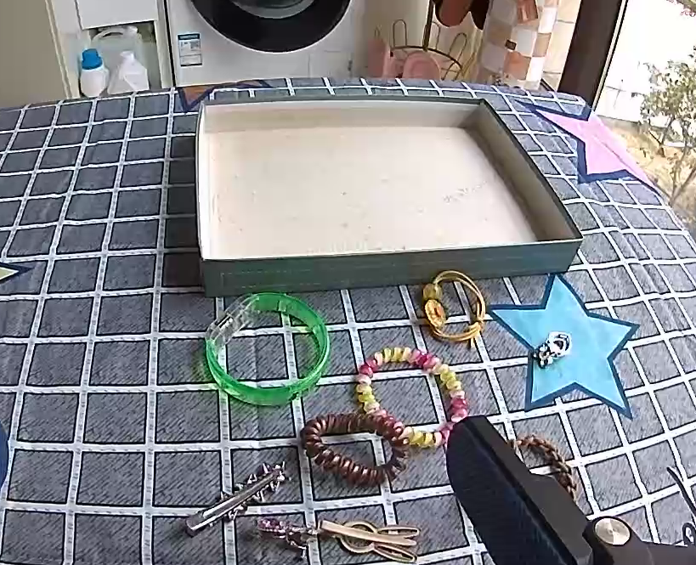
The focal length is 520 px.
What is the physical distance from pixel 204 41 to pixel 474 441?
155.2 centimetres

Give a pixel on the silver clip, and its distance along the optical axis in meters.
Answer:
(234, 496), 0.254 meters

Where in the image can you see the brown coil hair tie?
(353, 445)

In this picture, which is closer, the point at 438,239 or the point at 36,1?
the point at 438,239

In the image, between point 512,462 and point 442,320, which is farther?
point 442,320

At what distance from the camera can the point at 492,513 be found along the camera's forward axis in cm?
9.3

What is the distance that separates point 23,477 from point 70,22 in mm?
1312

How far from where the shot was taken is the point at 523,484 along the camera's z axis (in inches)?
3.42

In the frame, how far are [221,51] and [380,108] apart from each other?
3.727 feet

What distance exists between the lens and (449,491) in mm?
278

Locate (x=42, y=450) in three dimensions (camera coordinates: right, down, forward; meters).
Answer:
(-0.171, 0.101, 0.254)

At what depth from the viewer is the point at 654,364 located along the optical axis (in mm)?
355

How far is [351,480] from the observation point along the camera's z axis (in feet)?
0.90

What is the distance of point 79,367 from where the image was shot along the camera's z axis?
0.29m

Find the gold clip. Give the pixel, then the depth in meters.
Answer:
(375,537), 0.254 meters

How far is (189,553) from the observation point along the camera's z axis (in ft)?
0.77

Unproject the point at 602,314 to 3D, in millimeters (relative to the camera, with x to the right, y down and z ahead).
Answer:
(204, 26, 382)

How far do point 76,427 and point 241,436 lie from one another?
0.322 feet

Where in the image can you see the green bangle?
(267, 347)

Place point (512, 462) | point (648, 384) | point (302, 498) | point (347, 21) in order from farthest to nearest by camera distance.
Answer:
point (347, 21) > point (648, 384) > point (302, 498) > point (512, 462)

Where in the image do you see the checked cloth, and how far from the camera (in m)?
(82, 296), 0.332 m

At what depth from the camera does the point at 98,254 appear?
35.9cm

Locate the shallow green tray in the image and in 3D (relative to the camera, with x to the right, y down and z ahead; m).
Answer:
[388,272], at (0.028, -0.007, 0.360)
